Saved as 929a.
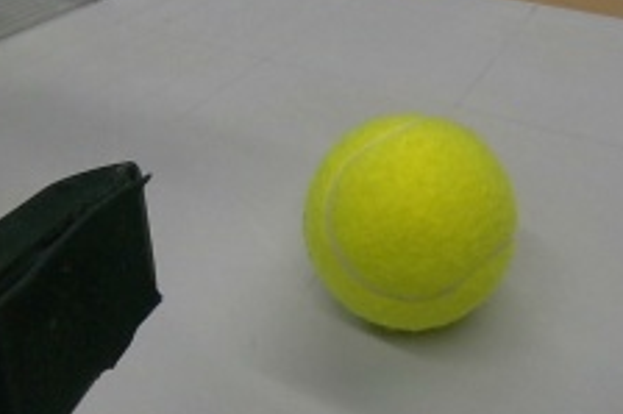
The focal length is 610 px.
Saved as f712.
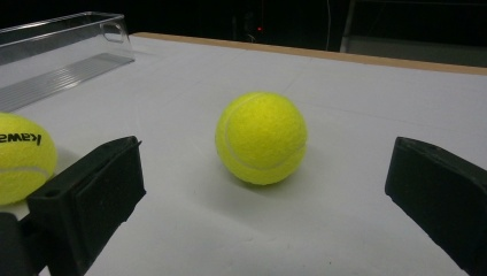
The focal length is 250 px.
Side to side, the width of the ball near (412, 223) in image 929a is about 2.4 in.
